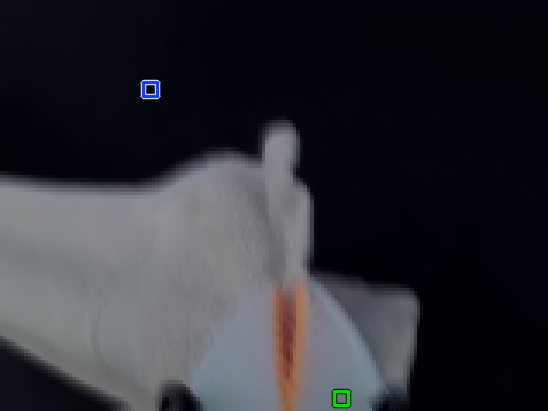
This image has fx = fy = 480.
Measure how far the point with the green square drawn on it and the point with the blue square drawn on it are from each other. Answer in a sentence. The estimated distance from the point with the blue square drawn on it to the point with the green square drawn on it is 10.2 inches.
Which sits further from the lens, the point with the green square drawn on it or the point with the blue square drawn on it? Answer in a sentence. Of the point with the blue square drawn on it and the point with the green square drawn on it, the one with the larger depth is the point with the blue square drawn on it.
